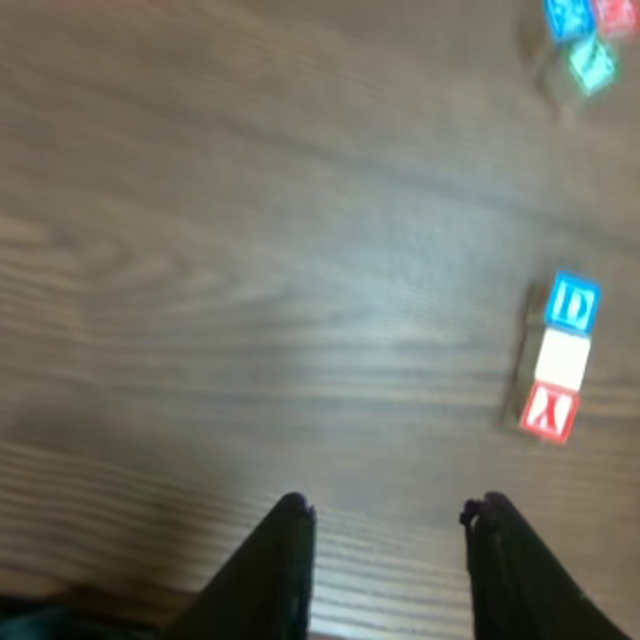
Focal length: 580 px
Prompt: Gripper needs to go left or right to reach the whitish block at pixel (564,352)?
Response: right

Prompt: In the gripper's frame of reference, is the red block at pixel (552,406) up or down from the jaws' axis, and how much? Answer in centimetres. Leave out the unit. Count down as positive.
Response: 12.2

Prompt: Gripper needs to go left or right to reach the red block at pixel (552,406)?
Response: right

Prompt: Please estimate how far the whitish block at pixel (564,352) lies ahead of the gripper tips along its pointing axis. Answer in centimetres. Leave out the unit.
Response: 22.8

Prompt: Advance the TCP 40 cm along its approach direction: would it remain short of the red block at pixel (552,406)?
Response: No

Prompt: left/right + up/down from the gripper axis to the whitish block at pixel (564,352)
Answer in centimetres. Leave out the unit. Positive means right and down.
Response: 10.5, 9.5

